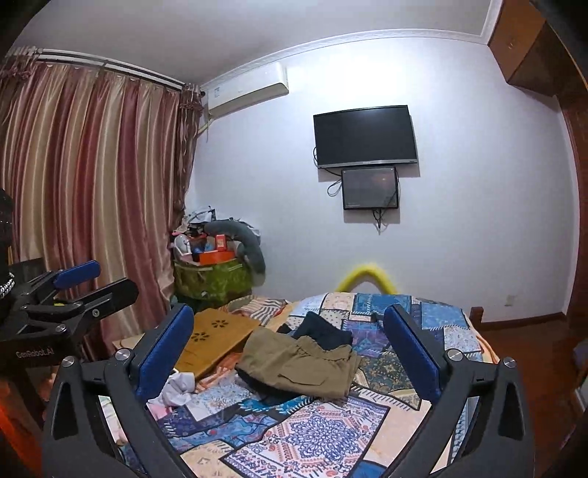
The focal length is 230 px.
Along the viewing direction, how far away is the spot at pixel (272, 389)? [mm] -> Looking through the camera, the spot at pixel (272, 389) is about 497 mm away.
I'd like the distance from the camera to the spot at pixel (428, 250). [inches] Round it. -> Seen from the camera, the spot at pixel (428, 250) lies at a depth of 55 in.
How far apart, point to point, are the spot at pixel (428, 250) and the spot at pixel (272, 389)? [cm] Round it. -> Between the spot at pixel (428, 250) and the spot at pixel (272, 389), the distance is 141 cm.
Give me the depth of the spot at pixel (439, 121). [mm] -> The camera sees the spot at pixel (439, 121) at a depth of 1191 mm.
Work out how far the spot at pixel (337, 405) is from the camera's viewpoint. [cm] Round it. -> The depth of the spot at pixel (337, 405) is 40 cm.
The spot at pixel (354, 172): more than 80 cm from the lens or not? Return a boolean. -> True
